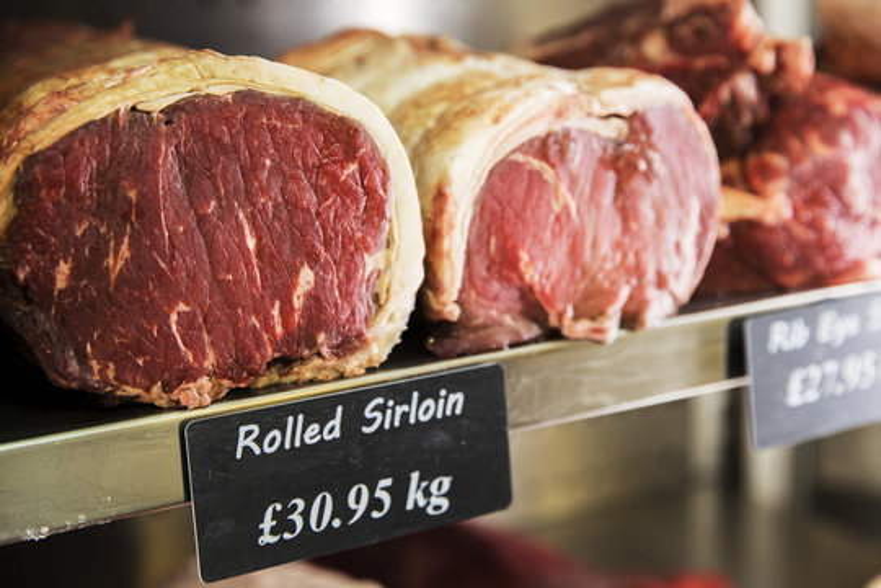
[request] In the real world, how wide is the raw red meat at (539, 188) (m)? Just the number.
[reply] 0.150
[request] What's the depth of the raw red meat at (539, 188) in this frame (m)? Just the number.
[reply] 0.658
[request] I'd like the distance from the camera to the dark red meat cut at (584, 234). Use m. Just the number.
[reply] 0.672
